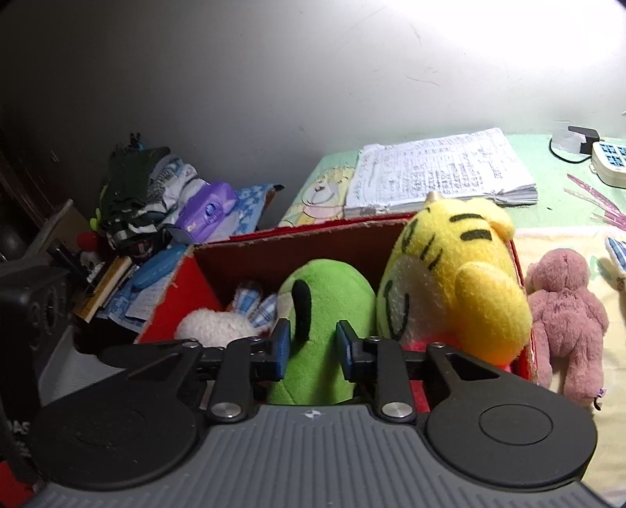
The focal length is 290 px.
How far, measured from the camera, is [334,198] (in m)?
0.498

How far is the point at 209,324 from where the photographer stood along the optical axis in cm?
22.6

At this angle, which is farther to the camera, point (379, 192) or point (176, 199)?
point (176, 199)

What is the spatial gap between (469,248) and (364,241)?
112 mm

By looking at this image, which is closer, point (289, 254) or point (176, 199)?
point (289, 254)

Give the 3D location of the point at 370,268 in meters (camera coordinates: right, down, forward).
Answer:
(0.046, 0.012, 0.240)

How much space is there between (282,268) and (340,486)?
0.240 m

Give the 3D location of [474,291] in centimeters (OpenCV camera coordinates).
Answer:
(6.3, 1.5, 10.3)

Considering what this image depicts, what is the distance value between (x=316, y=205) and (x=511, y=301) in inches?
16.95

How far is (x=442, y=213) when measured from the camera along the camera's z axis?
0.137 metres

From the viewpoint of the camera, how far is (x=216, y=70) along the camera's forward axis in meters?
0.552

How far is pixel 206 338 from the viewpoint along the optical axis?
0.217 m

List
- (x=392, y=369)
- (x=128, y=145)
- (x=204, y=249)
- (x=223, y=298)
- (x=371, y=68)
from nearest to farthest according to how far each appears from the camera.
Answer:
(x=392, y=369)
(x=204, y=249)
(x=223, y=298)
(x=371, y=68)
(x=128, y=145)

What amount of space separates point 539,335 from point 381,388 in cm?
21.5

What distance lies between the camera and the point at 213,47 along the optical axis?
1.665 feet

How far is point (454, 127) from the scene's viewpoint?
0.490 metres

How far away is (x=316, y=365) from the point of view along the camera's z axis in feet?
0.462

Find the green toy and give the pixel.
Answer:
(325,309)

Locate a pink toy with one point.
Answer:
(567,317)
